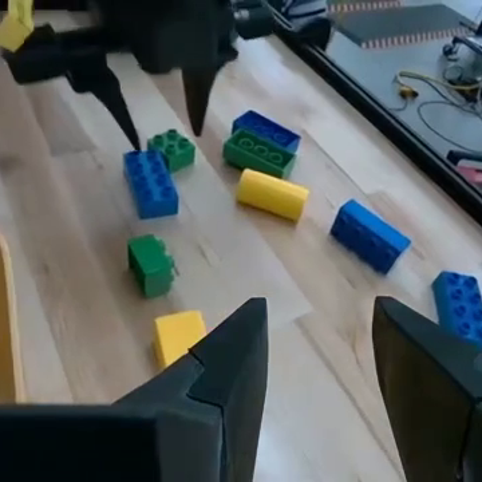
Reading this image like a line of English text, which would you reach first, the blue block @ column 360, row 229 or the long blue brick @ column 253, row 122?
The long blue brick
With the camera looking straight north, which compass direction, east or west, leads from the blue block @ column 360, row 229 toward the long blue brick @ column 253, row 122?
West
